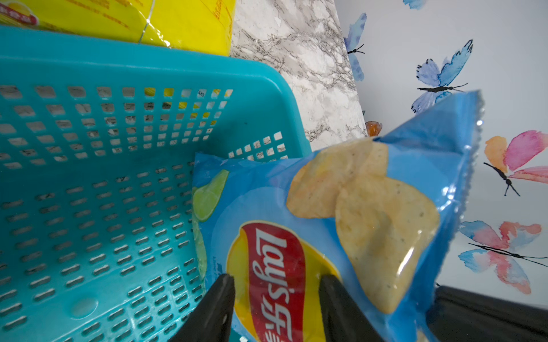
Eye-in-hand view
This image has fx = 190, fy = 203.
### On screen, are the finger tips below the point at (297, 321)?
No.

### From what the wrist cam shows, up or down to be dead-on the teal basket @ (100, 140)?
Camera frame says up.

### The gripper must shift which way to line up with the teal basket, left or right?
It's left for the teal basket.

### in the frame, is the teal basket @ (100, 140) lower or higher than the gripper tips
In the frame, the teal basket @ (100, 140) appears higher than the gripper tips.

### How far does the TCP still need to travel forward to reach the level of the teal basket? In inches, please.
Roughly 2.6 in ahead of the tips.

